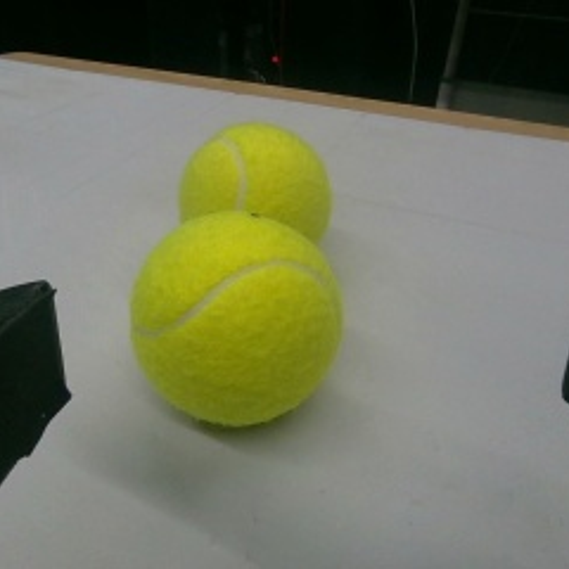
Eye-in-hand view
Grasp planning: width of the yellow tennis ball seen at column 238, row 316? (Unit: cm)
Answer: Around 5.9 cm.
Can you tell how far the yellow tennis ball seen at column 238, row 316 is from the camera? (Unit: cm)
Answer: Around 13.3 cm.
